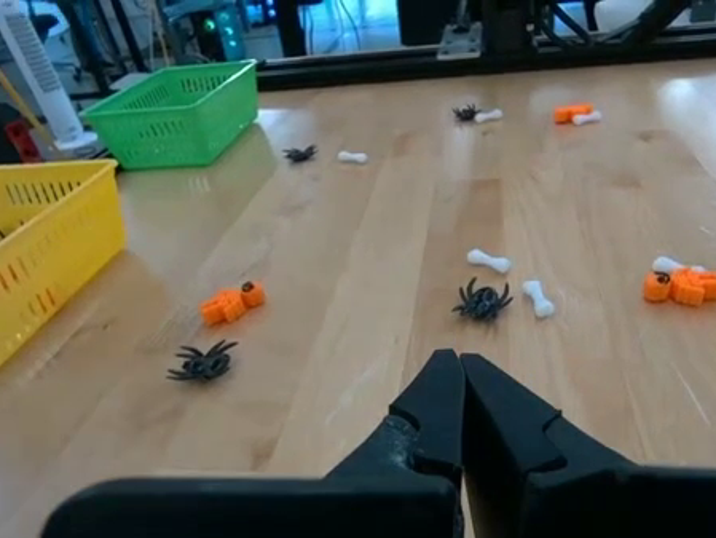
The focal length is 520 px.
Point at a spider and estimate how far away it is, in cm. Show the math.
Pixel: (482, 305)
Endpoints: (459, 295), (506, 304)
Apparent size = √((506 − 459)² + (304 − 295)²) = 48 px
Real size ≈ 2.4 cm
Distance = focal length × real size / apparent size = 520 × 2.4 / 48 = 26.0 cm
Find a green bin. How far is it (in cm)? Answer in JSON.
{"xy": [169, 122], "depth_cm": 42.9}
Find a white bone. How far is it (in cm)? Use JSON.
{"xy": [477, 256], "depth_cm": 28.6}
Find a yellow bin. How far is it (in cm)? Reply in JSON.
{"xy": [13, 248], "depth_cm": 25.7}
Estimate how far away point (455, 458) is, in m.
0.06
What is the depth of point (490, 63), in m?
0.58
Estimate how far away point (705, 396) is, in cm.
19.9
